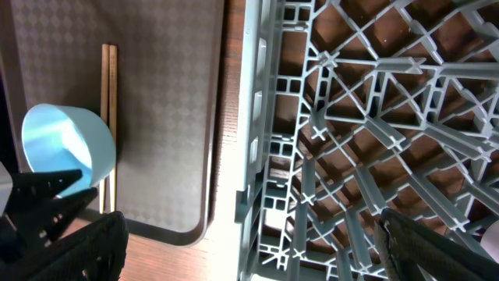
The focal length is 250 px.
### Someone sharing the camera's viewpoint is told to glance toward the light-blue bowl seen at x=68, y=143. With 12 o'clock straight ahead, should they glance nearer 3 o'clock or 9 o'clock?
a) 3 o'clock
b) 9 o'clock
b

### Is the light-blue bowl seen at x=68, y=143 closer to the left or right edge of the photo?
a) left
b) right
a

